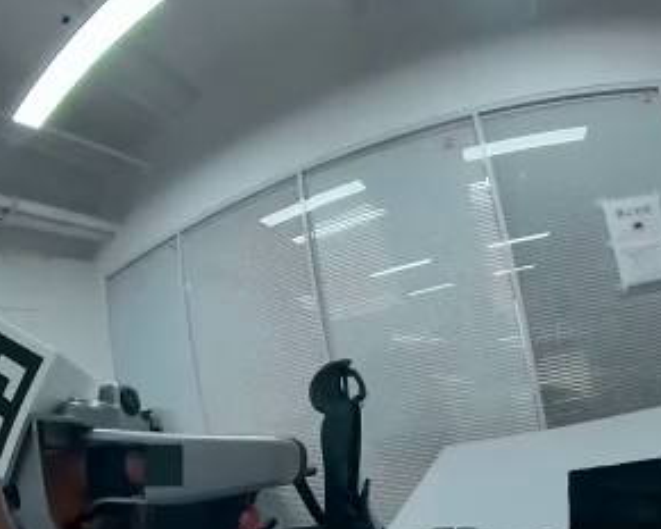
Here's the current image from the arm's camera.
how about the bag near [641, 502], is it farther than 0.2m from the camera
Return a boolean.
True
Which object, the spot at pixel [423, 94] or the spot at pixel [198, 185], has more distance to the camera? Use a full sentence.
Depth comparison of the spot at pixel [423, 94] and the spot at pixel [198, 185]: the farther is the spot at pixel [198, 185].
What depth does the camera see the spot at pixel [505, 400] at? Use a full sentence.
From the viewpoint of this photo, the spot at pixel [505, 400] is 1.37m away.
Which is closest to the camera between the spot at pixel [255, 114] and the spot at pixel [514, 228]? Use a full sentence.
From the camera's viewpoint, the closer of the spot at pixel [255, 114] and the spot at pixel [514, 228] is the spot at pixel [514, 228].
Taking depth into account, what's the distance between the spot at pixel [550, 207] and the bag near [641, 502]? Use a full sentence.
distance from the spot at pixel [550, 207] to the bag near [641, 502] is roughly 1.49m
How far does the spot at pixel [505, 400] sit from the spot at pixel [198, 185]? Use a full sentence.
As the crow flies, the spot at pixel [198, 185] to the spot at pixel [505, 400] is 2.55m.
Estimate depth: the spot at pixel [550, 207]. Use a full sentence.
The z-distance from the camera to the spot at pixel [550, 207] is 1.48m.
